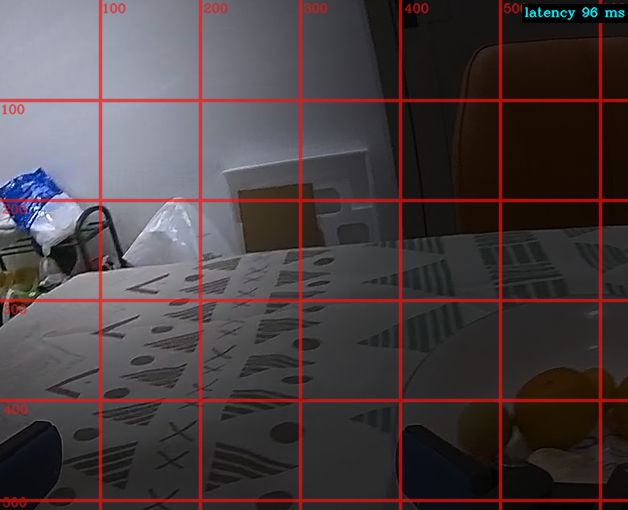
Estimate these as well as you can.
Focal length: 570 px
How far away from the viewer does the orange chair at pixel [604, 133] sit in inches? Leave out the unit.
27.5
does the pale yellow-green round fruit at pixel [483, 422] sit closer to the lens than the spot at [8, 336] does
Yes.
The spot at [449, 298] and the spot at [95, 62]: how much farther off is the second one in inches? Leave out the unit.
51.8
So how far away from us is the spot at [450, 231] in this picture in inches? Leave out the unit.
69.2
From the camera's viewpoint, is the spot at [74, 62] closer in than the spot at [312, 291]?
No.
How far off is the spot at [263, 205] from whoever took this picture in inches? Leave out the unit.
69.7
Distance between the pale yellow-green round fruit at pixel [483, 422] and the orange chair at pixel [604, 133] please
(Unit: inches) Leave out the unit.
23.8
